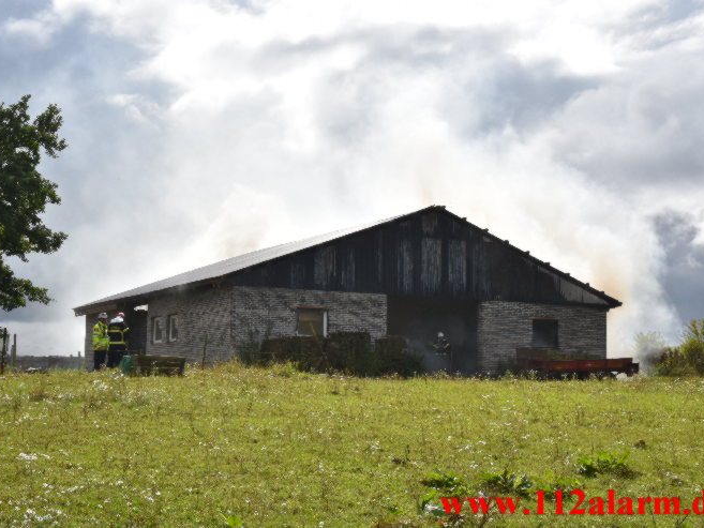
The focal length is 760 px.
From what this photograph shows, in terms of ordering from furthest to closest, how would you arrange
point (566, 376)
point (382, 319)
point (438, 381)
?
point (382, 319)
point (566, 376)
point (438, 381)

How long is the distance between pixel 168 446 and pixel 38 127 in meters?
30.9

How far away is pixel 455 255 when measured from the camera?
111 ft

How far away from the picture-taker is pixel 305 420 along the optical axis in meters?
13.7

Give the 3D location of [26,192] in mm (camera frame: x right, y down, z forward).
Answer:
(-15285, -3366, 35749)

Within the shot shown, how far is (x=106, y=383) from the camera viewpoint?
18.8m

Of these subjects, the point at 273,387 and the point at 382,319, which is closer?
the point at 273,387

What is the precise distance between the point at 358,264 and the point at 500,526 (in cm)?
2397

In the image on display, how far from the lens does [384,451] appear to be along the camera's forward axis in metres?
11.2

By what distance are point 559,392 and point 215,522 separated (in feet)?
43.6

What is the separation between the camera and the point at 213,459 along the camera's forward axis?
1067 centimetres

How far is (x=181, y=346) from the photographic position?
3444cm

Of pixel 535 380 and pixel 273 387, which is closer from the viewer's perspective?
pixel 273 387

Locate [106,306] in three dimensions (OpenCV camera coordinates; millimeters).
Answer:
(-13714, 2399, 42599)

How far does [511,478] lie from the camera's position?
30.2 feet

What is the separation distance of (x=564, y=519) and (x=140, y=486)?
16.5 feet

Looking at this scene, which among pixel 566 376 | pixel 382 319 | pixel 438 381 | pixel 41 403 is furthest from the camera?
pixel 382 319

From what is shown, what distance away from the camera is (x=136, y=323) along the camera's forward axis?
41.6m

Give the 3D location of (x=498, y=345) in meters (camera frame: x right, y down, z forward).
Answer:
(6.65, 3.69, 34.59)

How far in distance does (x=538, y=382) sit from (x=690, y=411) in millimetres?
7802

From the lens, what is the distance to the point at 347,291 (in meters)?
31.5

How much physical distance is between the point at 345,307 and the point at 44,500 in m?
23.0

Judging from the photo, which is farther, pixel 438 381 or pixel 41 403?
pixel 438 381
